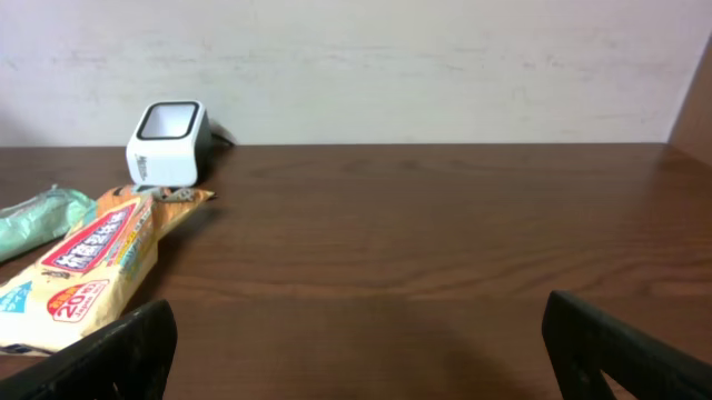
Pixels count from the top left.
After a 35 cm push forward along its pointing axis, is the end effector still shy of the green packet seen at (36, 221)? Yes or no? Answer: no
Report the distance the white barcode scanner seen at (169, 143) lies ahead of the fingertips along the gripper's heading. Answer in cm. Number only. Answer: 37
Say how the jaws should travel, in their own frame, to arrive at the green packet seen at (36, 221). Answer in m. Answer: left: 0.33, down: 0.10, forward: 0.25
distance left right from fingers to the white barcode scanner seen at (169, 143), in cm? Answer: left: 24
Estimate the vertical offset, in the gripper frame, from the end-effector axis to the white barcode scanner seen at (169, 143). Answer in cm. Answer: down: 6
